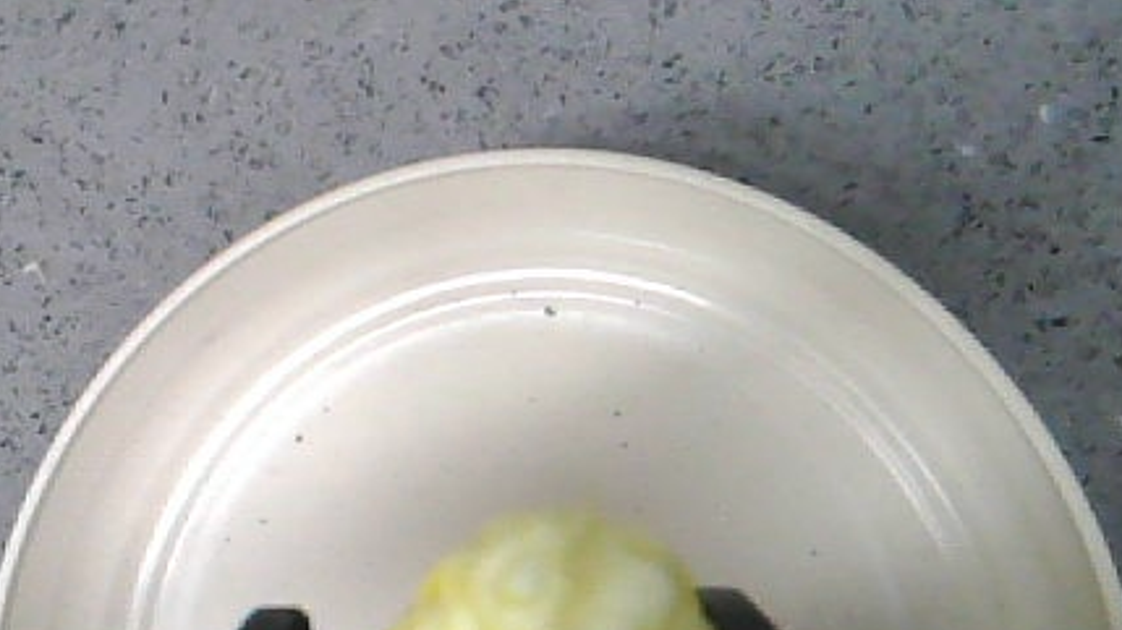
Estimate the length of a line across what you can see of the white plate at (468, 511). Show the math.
True span ≈ 17.9 cm
Edges: (26, 499), (1098, 529)
Span in pixels = √((1098 - 26)² + (529 - 499)²) = 1072 px
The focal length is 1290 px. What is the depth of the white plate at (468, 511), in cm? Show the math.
Depth = focal length × true span / span in pixels = 1290 × 17.9 / 1072 = 21.5 cm
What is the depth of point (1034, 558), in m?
0.205
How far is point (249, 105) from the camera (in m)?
0.266
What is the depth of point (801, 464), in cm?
22.3
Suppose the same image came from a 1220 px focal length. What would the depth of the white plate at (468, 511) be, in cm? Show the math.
Depth = focal length × true span / span in pixels = 1220 × 17.9 / 1072 = 20.4 cm
